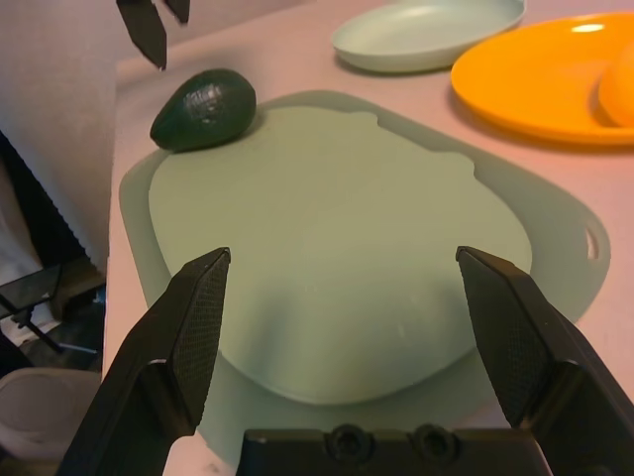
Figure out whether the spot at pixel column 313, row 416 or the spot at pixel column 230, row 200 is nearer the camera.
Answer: spot at pixel column 313, row 416
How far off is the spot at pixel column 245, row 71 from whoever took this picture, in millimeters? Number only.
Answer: 474
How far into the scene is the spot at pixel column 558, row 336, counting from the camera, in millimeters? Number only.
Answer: 79
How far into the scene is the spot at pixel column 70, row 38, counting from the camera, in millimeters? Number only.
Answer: 835
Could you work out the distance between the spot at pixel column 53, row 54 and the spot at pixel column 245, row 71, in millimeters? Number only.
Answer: 640
